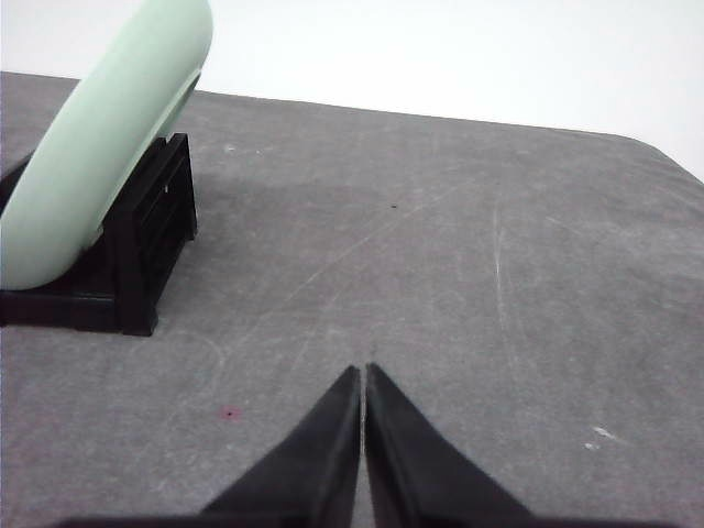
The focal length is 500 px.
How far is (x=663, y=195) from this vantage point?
0.549 meters

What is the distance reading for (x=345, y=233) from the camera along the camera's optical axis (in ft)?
1.332

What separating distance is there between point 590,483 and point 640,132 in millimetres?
601

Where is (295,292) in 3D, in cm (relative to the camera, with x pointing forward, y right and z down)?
(33.6, -4.5, 2.0)

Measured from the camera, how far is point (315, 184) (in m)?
0.477

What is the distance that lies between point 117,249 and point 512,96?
1.861 ft

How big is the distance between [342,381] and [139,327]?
0.210 metres

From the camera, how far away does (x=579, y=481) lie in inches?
9.34

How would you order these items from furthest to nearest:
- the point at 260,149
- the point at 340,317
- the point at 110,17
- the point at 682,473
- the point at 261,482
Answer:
1. the point at 110,17
2. the point at 260,149
3. the point at 340,317
4. the point at 682,473
5. the point at 261,482

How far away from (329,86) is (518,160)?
266 millimetres

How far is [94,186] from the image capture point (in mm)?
213

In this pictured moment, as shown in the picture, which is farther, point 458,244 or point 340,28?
point 340,28

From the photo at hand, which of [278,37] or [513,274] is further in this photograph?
[278,37]

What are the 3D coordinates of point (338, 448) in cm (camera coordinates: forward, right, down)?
(8.2, -0.4, 3.1)

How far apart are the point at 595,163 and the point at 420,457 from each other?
0.615 metres

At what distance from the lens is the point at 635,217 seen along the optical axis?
1.614ft

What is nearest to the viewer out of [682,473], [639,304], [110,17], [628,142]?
[682,473]

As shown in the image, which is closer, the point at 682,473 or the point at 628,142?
the point at 682,473

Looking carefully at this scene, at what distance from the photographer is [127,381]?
0.258 meters

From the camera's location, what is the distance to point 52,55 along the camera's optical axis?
2.126 feet

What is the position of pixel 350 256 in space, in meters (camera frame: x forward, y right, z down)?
(0.378, -0.009, -0.004)

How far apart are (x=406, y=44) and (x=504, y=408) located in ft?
1.678

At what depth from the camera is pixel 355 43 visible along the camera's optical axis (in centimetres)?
63.6
